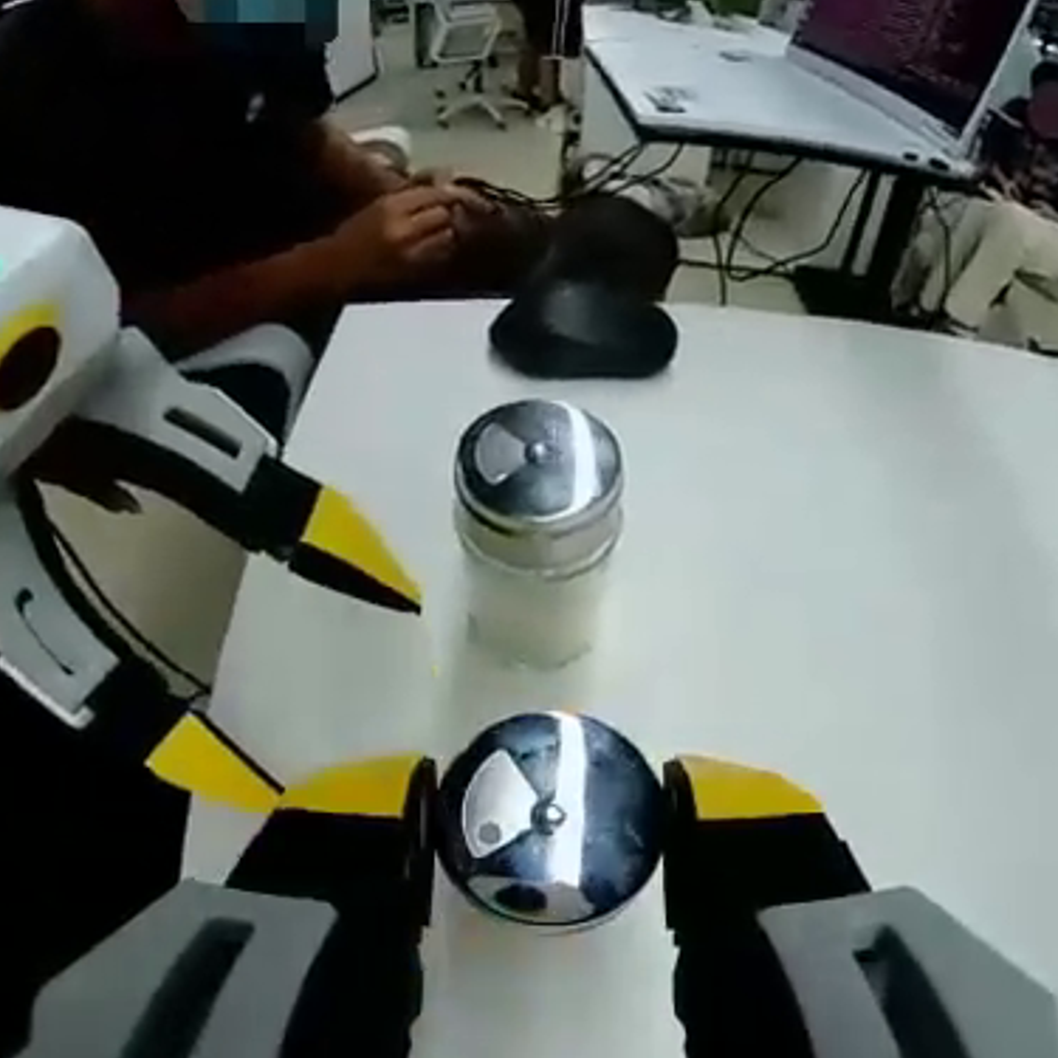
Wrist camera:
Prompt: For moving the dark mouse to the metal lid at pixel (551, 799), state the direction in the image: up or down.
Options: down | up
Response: down

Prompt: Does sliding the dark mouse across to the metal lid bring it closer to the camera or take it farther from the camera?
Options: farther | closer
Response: closer

